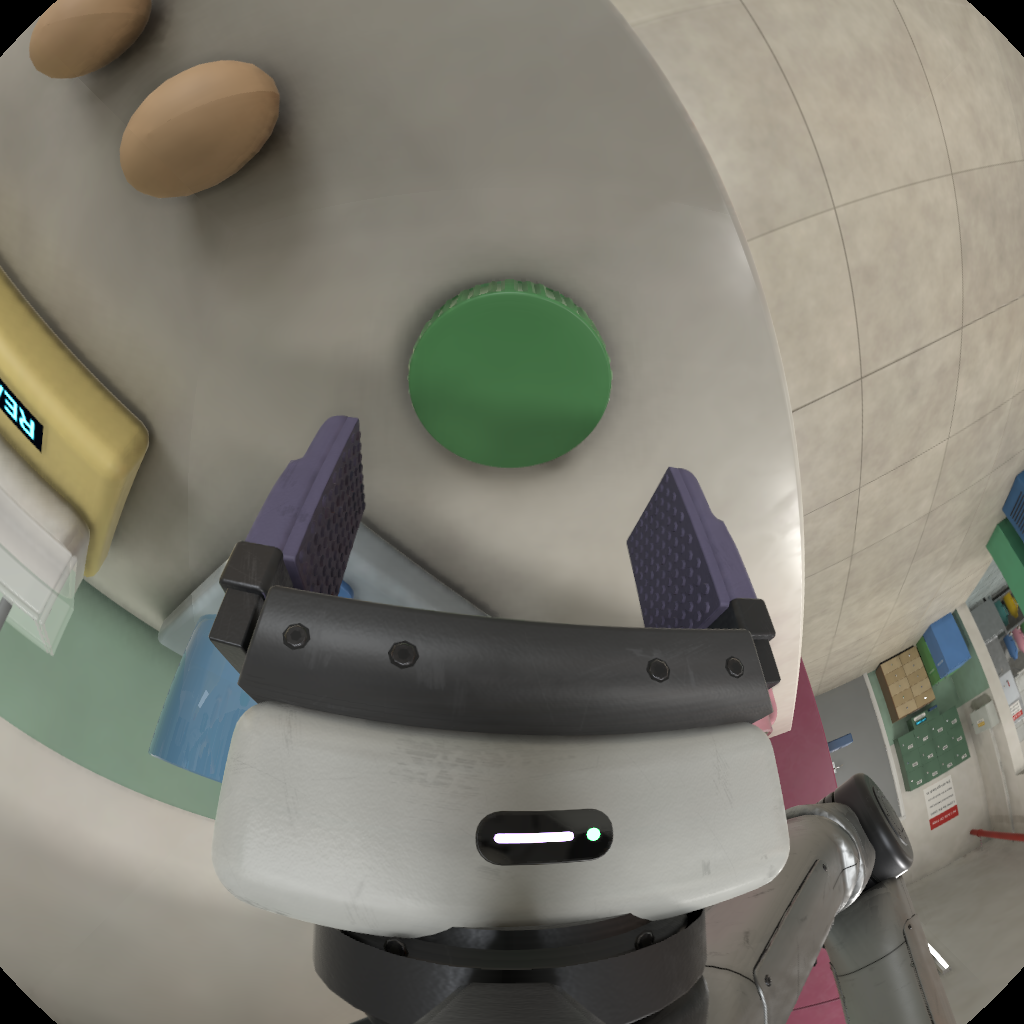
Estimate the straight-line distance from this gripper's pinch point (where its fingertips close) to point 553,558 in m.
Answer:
0.11

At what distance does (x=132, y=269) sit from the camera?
0.10m

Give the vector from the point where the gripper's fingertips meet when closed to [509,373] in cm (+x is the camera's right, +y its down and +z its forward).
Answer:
(0.0, -3.8, 0.2)

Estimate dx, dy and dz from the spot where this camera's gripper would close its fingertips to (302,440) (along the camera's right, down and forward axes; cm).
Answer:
(-9.4, -2.4, 3.7)

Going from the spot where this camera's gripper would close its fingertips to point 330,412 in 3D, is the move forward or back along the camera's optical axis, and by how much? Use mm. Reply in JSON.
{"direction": "forward", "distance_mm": 28}

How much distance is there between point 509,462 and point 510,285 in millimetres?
68

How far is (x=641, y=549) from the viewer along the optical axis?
13.5cm

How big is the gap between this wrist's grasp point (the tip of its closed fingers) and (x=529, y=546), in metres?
0.10

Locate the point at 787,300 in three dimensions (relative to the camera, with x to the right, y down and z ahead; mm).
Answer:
(753, -578, 849)

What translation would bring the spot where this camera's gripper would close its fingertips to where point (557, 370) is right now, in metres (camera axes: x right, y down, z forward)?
(0.016, -0.039, 0.001)

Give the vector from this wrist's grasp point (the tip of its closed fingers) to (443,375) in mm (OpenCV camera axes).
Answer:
(-23, -38, 2)

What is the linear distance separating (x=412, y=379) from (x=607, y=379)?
6.7 centimetres

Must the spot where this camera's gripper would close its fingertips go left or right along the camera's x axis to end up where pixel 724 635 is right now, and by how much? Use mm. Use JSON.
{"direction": "right", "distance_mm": 43}

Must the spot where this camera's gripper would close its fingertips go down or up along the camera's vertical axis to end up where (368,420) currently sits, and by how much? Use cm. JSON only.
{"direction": "up", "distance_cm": 3.0}

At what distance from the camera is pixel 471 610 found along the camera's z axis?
0.826 feet

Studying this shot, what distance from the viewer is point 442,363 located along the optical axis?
130mm

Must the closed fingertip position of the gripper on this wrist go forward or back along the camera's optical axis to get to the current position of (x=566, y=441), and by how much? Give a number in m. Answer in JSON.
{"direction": "forward", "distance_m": 0.023}

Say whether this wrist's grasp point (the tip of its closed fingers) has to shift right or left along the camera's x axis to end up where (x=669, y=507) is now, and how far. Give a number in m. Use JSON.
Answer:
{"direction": "right", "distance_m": 0.049}

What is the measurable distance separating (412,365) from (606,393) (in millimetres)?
68

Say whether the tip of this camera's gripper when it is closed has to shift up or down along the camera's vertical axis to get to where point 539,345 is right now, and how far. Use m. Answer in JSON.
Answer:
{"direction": "up", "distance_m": 0.046}
